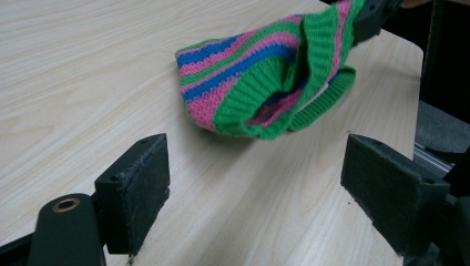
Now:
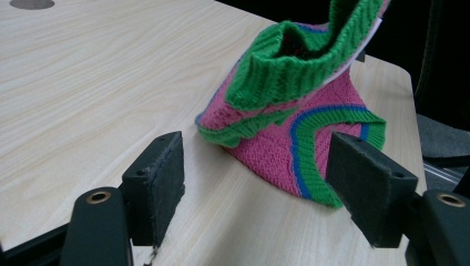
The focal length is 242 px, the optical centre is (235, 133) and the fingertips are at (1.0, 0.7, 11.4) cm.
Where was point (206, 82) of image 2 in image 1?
[223, 35]
